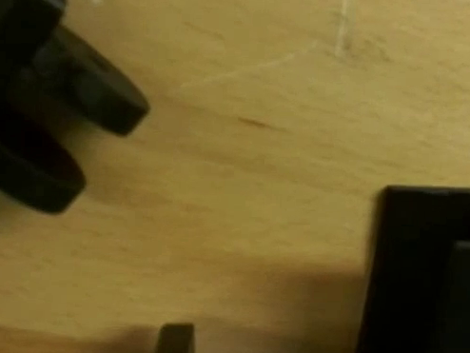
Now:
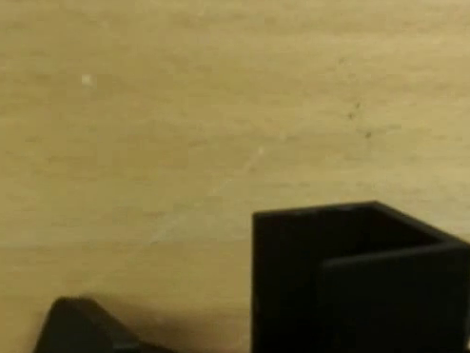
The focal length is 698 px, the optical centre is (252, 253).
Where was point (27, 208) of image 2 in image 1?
out of view
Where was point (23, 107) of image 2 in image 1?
out of view
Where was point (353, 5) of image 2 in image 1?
out of view
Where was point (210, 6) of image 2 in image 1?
out of view
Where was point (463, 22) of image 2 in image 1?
out of view
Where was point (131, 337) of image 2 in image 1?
out of view
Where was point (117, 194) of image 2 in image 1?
out of view
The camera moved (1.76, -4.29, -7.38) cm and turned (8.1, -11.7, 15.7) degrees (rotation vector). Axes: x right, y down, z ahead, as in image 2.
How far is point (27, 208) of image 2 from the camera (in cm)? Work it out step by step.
Match in image 1: out of view, so can't triangulate
Depth ~ 20.2 cm
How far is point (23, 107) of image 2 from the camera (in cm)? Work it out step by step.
Match in image 1: out of view, so can't triangulate
Depth ~ 19.5 cm
